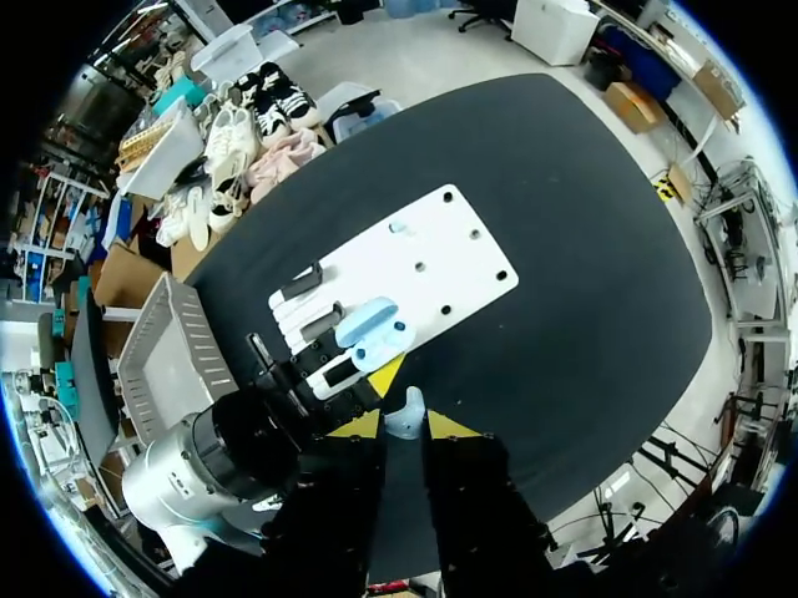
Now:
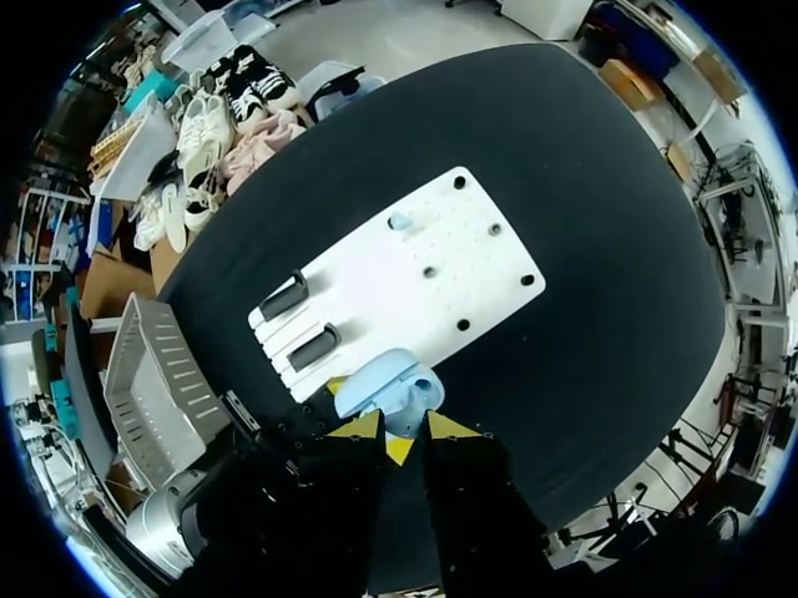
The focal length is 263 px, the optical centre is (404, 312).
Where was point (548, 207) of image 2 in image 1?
[523, 217]
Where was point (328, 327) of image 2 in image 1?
[337, 305]
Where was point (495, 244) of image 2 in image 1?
[474, 246]
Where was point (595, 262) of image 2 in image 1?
[566, 263]
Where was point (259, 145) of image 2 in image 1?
[283, 159]
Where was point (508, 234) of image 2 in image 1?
[485, 238]
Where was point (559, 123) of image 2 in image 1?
[539, 146]
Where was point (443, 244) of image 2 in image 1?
[432, 245]
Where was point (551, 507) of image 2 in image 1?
[534, 496]
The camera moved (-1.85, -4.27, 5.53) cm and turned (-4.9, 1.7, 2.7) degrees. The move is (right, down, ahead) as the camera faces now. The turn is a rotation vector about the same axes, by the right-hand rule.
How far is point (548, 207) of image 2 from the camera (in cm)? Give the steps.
Same point in image 1: (523, 217)
Lens distortion: too large to triangulate
Depth by eye ~ 24.7 cm
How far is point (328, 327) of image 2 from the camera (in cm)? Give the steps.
Same point in image 1: (337, 305)
Lens distortion: small
With the camera's turn undone = (337, 305) rotated by (4.9, -1.7, -2.7) degrees = (327, 286)
Disparity in y = 286 - 327 = -41 px
Pixels from centre = 286 - 312 = -26 px
Depth = (focal length * move down - pixels from centre * move ahead) / disparity = (263 * (-4.27) - (-26) * 5.53) / (-41) = (-1123.01 - (-143.78)) / (-41) = -979.23 / (-41) = 23.9 cm
